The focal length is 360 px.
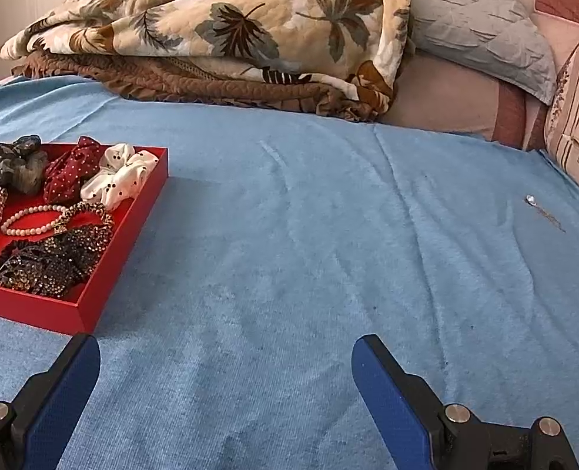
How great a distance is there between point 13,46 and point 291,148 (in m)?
0.821

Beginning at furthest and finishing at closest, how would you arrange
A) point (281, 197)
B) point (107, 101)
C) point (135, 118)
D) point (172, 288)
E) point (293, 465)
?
point (107, 101)
point (135, 118)
point (281, 197)
point (172, 288)
point (293, 465)

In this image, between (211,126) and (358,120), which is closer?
(211,126)

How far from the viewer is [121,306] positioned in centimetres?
24.1

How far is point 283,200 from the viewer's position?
38.9 centimetres

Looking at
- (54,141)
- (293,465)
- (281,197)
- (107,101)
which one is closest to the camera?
(293,465)

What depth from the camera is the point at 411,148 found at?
0.556 metres

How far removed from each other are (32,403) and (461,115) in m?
0.785

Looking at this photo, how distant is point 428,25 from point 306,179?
42.0 centimetres

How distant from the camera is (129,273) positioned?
0.269 meters

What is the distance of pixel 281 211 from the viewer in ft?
1.216

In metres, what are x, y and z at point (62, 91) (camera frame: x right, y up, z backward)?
(-0.433, 0.290, -0.568)

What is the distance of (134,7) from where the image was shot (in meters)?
0.564

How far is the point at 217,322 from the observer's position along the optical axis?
0.806ft

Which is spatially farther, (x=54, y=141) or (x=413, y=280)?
(x=54, y=141)

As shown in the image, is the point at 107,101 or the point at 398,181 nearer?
the point at 398,181

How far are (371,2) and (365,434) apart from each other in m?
0.636

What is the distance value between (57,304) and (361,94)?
598mm

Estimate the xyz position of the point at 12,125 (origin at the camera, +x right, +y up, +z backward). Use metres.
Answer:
(-0.481, 0.202, -0.482)

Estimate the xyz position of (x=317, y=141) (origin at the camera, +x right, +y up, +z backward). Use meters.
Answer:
(0.044, 0.138, -0.524)

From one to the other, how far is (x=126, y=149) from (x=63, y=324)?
0.220 meters

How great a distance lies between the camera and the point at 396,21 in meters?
0.520

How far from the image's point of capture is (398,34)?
53.2cm
